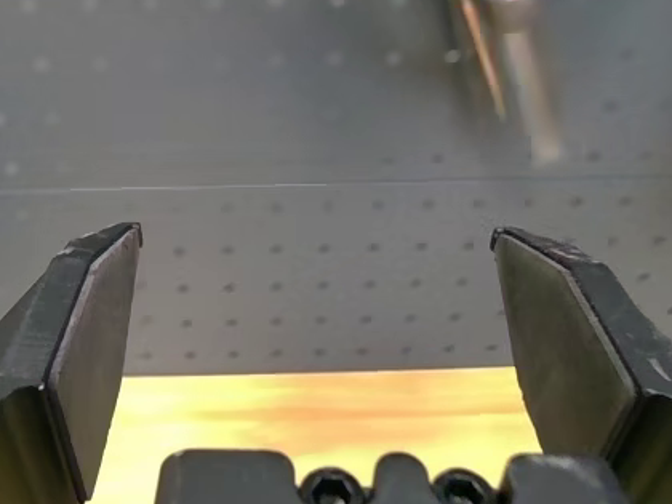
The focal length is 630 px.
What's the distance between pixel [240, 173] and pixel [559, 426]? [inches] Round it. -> The distance is about 8 in.
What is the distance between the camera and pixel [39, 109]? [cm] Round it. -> 25 cm, roughly.
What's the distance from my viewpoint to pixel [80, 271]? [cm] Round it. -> 10 cm or so.
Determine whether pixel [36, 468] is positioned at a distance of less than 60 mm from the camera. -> no
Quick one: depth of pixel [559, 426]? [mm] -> About 99 mm from the camera.
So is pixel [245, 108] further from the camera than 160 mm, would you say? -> yes
